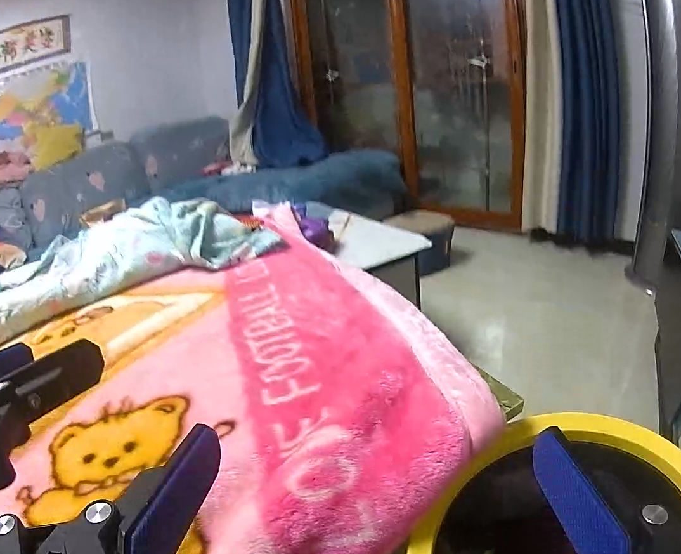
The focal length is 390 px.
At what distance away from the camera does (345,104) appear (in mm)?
2715

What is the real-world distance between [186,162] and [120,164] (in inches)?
21.76

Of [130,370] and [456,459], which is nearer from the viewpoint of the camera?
[456,459]

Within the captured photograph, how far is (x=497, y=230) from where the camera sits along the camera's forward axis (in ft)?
7.400

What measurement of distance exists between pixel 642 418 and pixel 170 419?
1.147 meters

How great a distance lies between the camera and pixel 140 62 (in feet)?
8.612

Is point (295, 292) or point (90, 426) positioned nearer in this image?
point (90, 426)

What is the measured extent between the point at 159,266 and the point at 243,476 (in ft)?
1.598

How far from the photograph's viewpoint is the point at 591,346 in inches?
44.80

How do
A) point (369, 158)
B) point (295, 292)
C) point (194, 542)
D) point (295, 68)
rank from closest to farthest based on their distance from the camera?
point (194, 542)
point (295, 292)
point (369, 158)
point (295, 68)

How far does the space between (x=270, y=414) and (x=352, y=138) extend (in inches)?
108.59

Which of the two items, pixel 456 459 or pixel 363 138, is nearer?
pixel 456 459

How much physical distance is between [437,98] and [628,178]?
1.310 m

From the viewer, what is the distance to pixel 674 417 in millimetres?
585

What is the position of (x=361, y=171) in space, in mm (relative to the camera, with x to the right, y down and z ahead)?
(113, -609, 2175)

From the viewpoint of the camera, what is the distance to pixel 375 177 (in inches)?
89.24

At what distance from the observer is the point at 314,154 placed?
2.495 m

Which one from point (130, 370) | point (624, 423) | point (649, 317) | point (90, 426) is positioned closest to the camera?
point (624, 423)

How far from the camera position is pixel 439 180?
2.591m

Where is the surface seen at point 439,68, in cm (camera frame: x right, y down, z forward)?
(60.8, -138.6, 223.1)

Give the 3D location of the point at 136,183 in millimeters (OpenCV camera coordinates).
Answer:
(-1493, -711, 2517)

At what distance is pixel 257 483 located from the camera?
228 millimetres

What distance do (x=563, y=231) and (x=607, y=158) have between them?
18.79 inches
